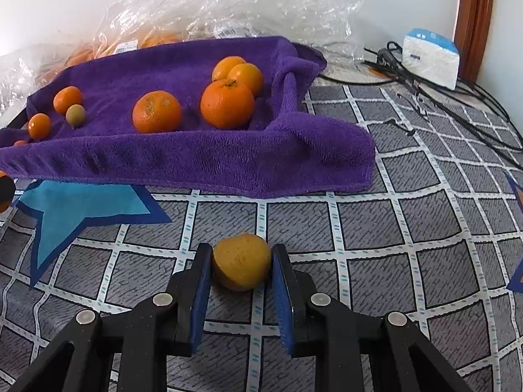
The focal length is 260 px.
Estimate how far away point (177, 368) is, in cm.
9.1
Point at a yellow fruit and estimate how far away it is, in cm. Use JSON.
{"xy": [241, 267], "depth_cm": 10.2}
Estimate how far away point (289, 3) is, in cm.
30.2
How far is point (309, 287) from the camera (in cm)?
8.7
